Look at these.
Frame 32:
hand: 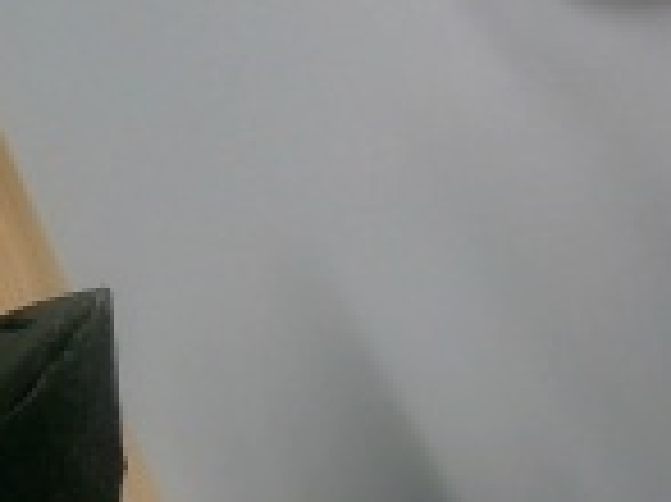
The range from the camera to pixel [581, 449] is 0.150m.
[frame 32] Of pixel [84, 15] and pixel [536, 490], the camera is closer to pixel [536, 490].
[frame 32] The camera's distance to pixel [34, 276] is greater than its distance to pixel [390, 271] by 0.037m.
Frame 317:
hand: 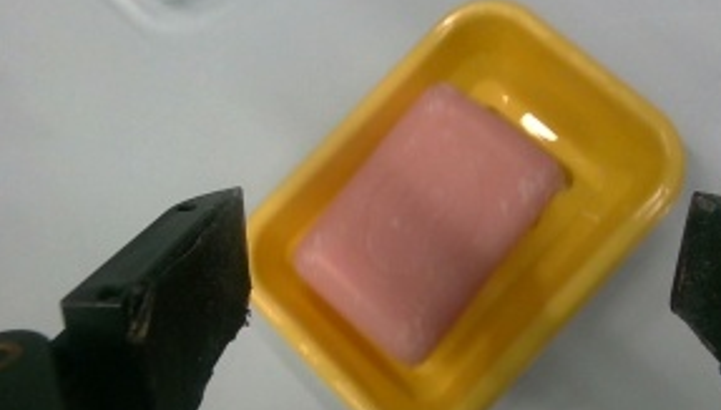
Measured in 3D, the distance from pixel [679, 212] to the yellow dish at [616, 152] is 0.036m.
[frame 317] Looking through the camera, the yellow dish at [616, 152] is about 0.172m away.
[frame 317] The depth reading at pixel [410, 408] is 0.160m.
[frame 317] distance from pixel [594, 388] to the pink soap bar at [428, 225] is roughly 0.083m
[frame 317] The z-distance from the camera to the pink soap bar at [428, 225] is 0.158m.
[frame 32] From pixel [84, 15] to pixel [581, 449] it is 0.139m.
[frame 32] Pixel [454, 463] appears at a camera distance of 0.153m.
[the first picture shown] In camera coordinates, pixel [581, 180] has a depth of 0.173m.
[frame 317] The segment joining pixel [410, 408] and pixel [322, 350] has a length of 0.031m.
